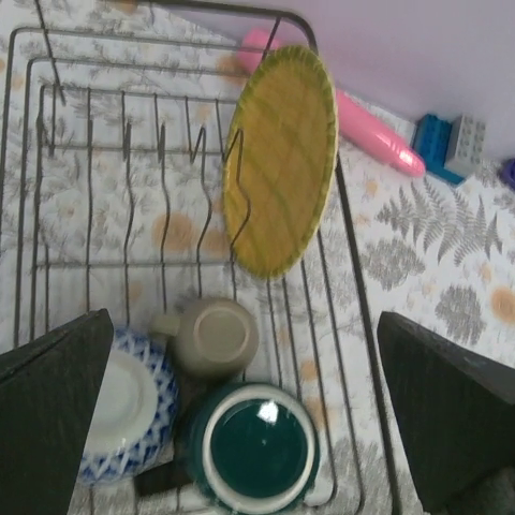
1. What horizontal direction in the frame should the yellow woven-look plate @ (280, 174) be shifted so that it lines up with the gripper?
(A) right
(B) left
(B)
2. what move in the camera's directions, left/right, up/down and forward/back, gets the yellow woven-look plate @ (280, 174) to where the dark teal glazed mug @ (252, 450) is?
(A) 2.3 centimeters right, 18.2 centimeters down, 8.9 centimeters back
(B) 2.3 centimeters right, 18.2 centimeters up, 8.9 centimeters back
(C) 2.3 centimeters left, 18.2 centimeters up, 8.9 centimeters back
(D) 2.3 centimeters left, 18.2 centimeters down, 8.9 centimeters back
(D)
